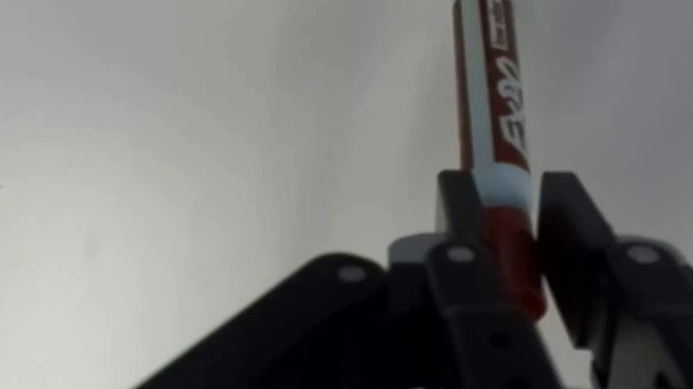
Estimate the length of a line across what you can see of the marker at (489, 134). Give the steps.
True size ≈ 1.6 cm
Opposite edges: (459, 137), (524, 131)
Size in the image = √((524 − 459)² + (137 − 131)²) = 65 px
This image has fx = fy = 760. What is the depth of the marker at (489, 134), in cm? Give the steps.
Distance = focal length × true size ÷ size in the image = 760 × 1.6 ÷ 65 = 18.7 cm
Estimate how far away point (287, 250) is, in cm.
25.2
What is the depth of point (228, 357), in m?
0.100
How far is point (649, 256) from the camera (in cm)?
12.7
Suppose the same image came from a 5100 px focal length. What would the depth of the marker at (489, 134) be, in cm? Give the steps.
Distance = focal length × true size ÷ size in the image = 5100 × 1.6 ÷ 65 = 125.5 cm
